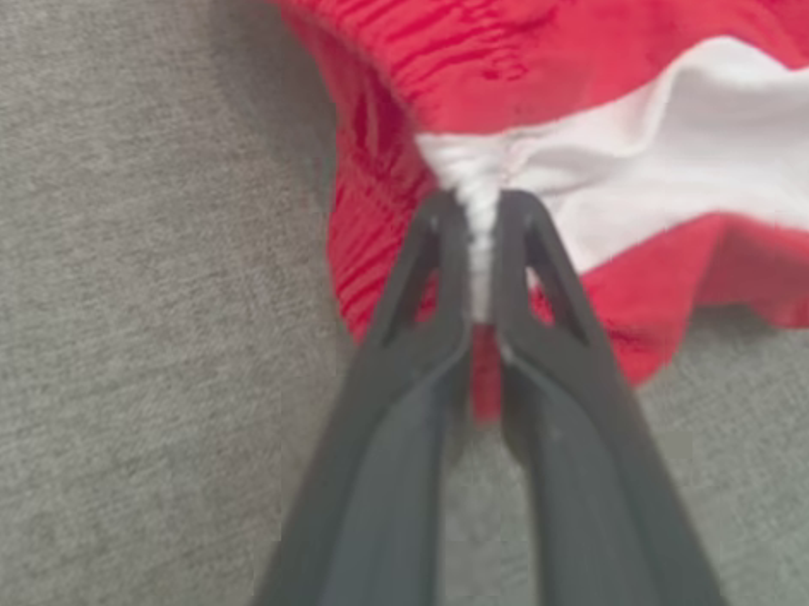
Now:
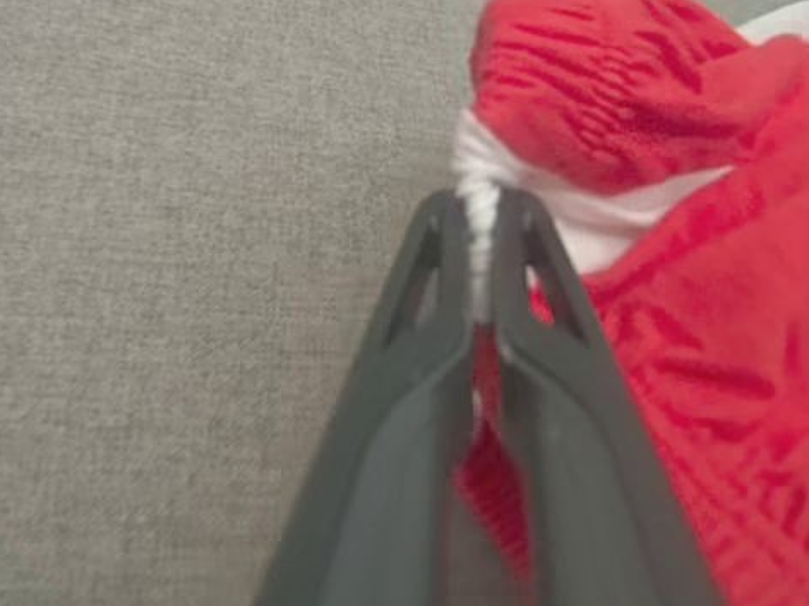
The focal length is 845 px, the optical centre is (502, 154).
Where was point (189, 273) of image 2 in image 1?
out of view
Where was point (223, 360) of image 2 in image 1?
out of view
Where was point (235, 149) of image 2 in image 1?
out of view
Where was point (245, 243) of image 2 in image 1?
out of view
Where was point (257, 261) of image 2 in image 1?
out of view
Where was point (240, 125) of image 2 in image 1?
out of view
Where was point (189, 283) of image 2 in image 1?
out of view
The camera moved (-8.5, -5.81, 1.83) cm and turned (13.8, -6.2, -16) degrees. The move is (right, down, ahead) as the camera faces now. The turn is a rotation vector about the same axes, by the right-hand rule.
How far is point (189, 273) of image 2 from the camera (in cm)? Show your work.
Same point in image 1: out of view, so can't triangulate
Depth by eye ~ 14.9 cm
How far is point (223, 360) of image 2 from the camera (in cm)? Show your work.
Same point in image 1: out of view, so can't triangulate
Depth by eye ~ 14.0 cm
